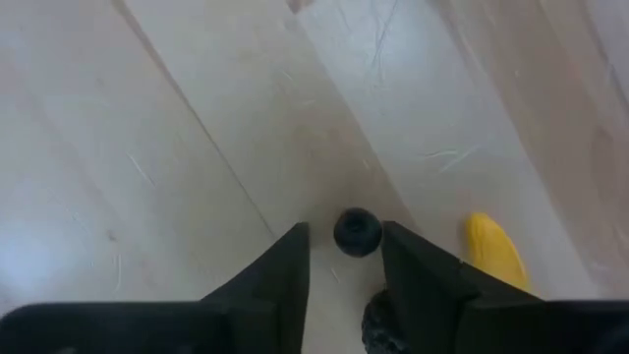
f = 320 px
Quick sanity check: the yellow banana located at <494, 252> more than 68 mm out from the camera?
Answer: yes
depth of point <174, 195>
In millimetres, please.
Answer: 107 mm
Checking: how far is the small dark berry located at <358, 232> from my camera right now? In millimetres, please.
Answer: 104 mm
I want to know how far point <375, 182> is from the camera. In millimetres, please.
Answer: 106 mm
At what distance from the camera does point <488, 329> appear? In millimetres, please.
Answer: 51 mm
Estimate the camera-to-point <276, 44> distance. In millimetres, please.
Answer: 99 mm
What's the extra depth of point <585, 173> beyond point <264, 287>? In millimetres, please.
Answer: 42 mm
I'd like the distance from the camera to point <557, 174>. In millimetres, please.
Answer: 105 mm
